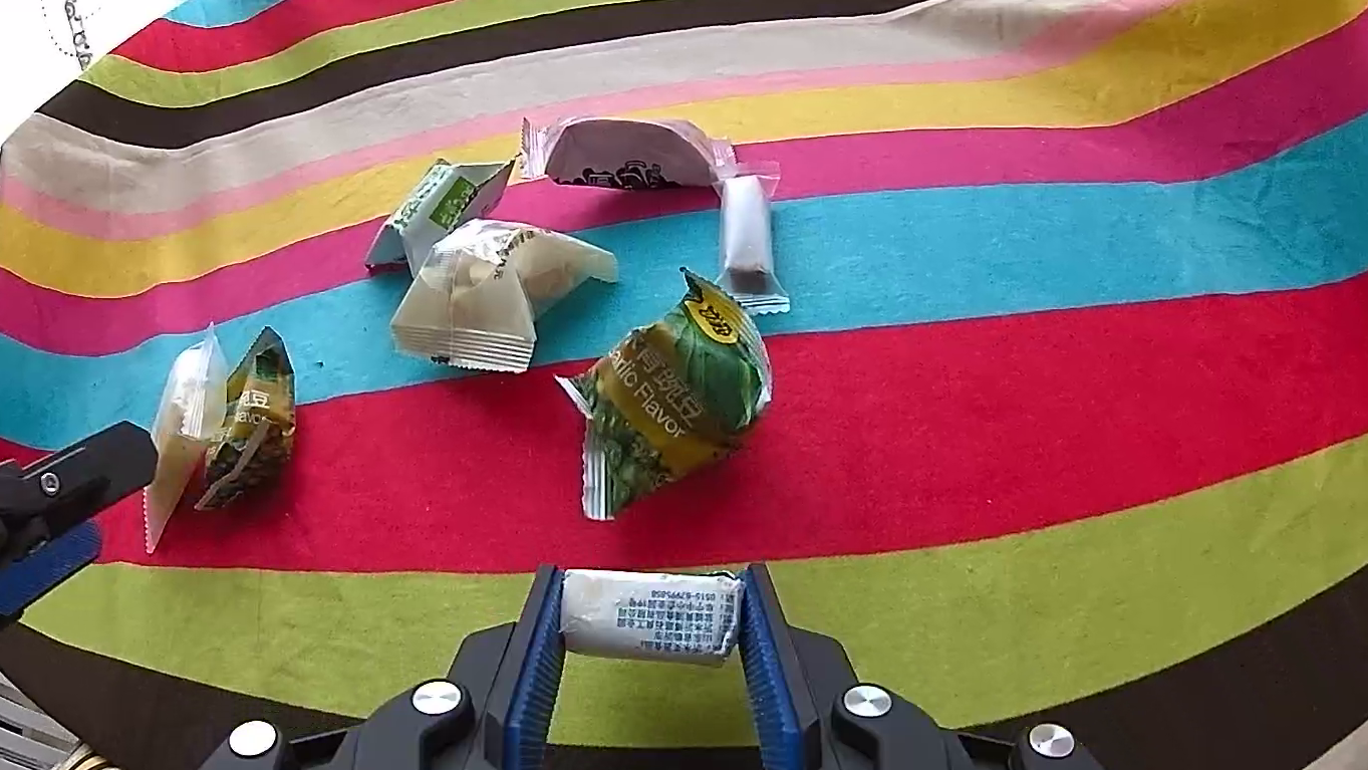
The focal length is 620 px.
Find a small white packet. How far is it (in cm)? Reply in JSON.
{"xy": [653, 615], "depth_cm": 11.0}
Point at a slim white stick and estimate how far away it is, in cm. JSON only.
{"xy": [746, 229], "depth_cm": 18.8}
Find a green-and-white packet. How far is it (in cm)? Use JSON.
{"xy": [439, 210], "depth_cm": 21.1}
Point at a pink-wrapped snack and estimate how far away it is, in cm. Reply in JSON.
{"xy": [623, 156], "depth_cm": 21.9}
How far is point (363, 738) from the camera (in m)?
0.067
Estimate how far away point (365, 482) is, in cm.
18.6
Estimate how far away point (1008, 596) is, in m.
0.124
